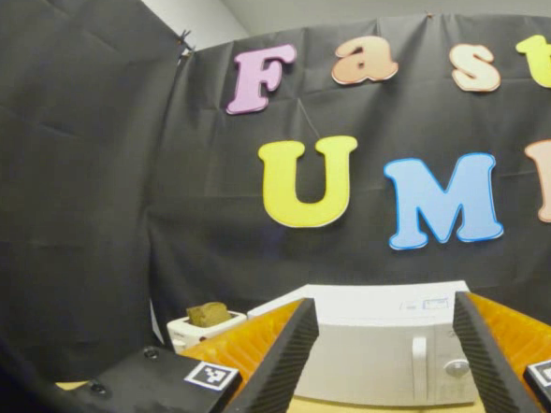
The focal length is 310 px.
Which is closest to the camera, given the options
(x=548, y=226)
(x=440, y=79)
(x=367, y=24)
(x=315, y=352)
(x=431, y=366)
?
(x=431, y=366)

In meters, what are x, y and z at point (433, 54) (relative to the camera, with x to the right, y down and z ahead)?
(0.558, -0.656, 0.871)

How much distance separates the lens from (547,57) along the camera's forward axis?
2.055 ft

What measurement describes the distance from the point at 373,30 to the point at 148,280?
1481 millimetres

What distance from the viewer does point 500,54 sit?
73.2 centimetres

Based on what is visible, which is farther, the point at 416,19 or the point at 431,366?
the point at 416,19

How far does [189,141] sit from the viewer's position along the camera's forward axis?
1191 mm

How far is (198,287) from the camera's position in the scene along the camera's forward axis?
108.8 cm

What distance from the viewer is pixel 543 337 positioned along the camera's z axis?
0.067 meters

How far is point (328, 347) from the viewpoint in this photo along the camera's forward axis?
492mm

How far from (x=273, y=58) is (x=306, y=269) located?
99.5cm

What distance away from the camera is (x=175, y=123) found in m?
1.217

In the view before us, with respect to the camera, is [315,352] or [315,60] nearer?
[315,352]

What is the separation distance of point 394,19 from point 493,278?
49.39 inches

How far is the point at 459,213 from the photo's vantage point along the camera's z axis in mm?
796

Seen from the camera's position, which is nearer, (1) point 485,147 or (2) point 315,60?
(1) point 485,147

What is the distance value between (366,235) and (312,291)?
29.0cm

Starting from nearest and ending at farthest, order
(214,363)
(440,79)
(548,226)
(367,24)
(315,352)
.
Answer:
1. (214,363)
2. (315,352)
3. (548,226)
4. (440,79)
5. (367,24)

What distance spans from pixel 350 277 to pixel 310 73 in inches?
35.45

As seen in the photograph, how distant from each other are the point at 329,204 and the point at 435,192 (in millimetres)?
345

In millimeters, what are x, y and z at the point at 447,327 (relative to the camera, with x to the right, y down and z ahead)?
(252, 237, 391)

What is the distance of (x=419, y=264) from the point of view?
2.784 ft

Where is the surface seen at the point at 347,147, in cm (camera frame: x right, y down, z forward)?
(23.9, -22.8, 96.8)
